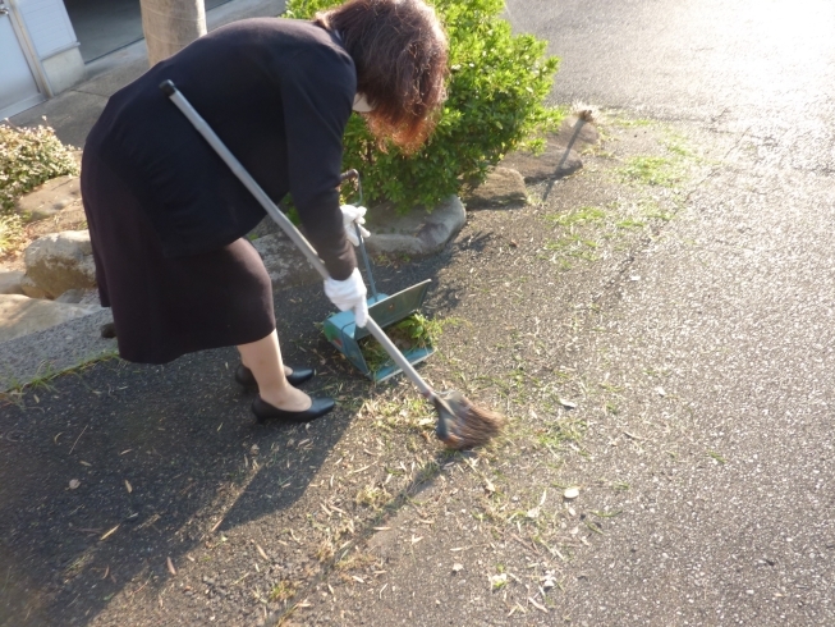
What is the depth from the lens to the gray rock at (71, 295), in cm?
422.3
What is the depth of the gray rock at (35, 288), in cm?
437.1
